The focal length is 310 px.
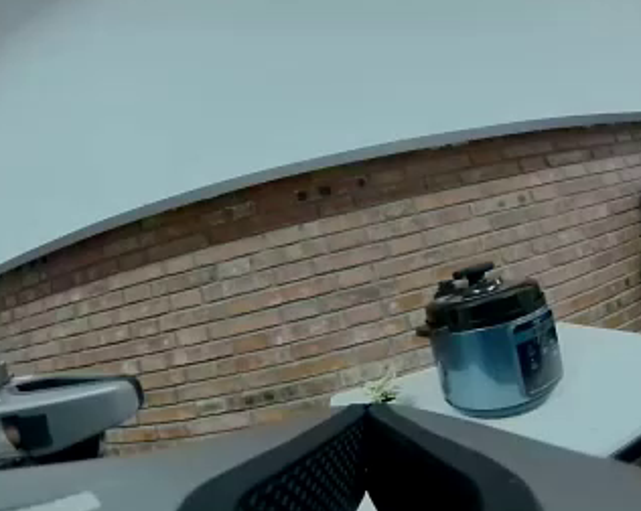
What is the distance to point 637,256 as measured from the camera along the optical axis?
826mm

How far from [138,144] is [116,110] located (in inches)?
7.09

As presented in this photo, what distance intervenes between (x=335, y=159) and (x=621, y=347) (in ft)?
2.95

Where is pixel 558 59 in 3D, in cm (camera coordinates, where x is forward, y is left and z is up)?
(80.6, -84.6, 73.5)

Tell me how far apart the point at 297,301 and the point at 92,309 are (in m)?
0.78

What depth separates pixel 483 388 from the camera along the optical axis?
1.524 feet

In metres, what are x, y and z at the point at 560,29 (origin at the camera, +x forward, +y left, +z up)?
(0.818, -0.909, 0.911)

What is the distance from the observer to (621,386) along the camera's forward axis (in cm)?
37.0

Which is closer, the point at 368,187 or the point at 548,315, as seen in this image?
the point at 548,315

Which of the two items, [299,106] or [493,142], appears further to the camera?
[493,142]

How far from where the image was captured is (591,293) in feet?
2.75

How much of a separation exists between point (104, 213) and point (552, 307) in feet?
4.89

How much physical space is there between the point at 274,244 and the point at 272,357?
355mm

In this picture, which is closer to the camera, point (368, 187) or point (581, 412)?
point (581, 412)

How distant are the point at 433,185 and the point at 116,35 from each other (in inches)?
51.26

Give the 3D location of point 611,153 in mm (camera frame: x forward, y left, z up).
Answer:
(882, -1165, 431)

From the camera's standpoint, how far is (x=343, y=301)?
3.049ft

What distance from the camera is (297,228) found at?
96.9 cm

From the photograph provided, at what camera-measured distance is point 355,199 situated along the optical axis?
0.96 metres

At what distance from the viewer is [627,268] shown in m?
0.83

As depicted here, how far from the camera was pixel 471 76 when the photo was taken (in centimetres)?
82.5
